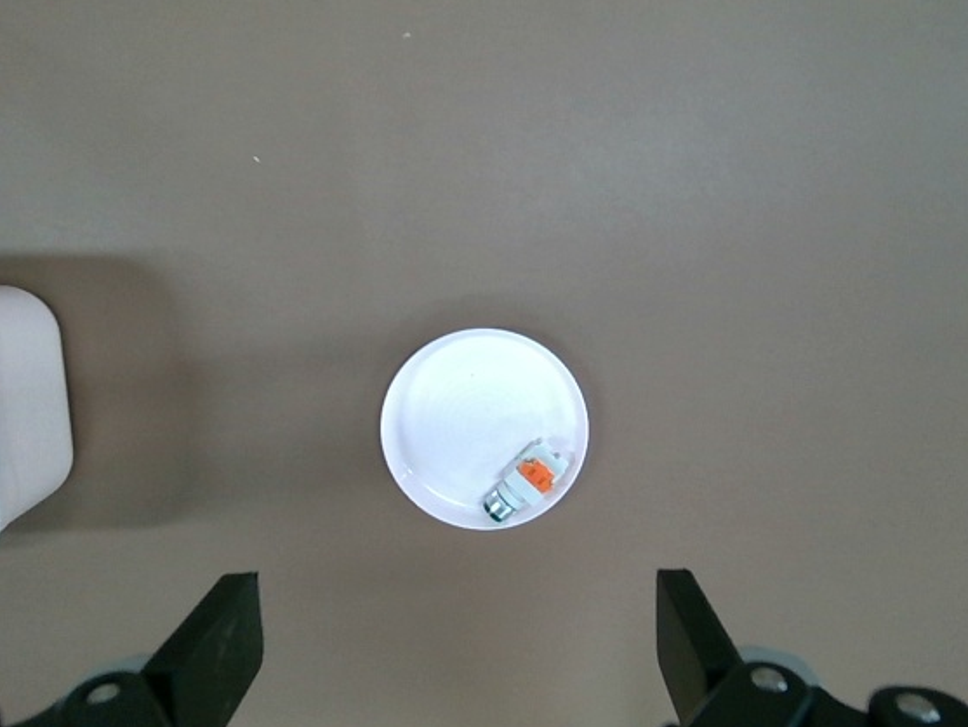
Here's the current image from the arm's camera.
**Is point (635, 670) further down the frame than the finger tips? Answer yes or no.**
yes

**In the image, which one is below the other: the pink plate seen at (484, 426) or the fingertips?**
the fingertips

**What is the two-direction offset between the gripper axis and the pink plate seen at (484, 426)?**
left by 0.2 cm and down by 7.4 cm

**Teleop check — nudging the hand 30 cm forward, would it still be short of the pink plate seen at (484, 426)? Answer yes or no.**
yes

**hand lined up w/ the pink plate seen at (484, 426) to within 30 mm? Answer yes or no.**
no

